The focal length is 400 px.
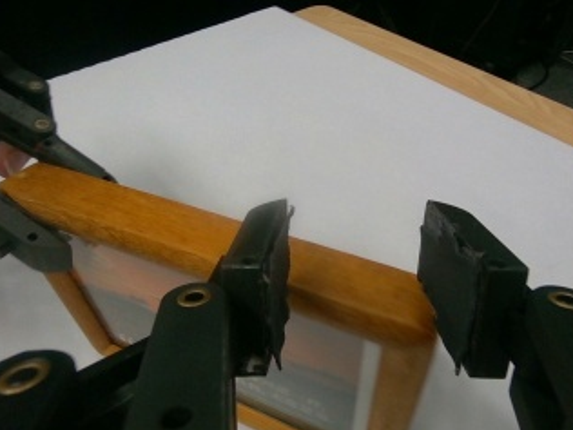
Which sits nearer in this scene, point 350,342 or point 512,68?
point 350,342

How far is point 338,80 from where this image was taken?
1.406 feet

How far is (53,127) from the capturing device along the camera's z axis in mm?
178

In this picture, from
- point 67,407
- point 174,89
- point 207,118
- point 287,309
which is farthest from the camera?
point 174,89

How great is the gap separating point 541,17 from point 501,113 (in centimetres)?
135.4

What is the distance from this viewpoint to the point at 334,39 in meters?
0.51

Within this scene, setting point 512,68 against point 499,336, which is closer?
point 499,336

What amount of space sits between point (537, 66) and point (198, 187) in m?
1.70

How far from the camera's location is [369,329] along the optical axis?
9.3cm

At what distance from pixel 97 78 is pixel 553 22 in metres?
1.59

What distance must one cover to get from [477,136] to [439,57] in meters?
0.20

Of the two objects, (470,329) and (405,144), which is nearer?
(470,329)

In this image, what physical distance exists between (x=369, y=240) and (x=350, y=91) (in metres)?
0.20

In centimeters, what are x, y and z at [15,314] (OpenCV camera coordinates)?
(-17.3, 6.4, 26.5)

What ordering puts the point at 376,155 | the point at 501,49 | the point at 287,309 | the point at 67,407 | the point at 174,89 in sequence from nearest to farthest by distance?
the point at 67,407, the point at 287,309, the point at 376,155, the point at 174,89, the point at 501,49

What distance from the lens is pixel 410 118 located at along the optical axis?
36.8 cm

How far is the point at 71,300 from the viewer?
0.614 ft

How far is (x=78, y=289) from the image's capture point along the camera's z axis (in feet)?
0.61

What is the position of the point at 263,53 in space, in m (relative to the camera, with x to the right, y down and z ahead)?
(-0.027, -0.200, 0.491)

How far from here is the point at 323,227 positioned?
0.29m

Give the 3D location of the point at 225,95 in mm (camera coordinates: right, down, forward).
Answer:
(-64, -129, 429)

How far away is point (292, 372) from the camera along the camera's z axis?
133 millimetres
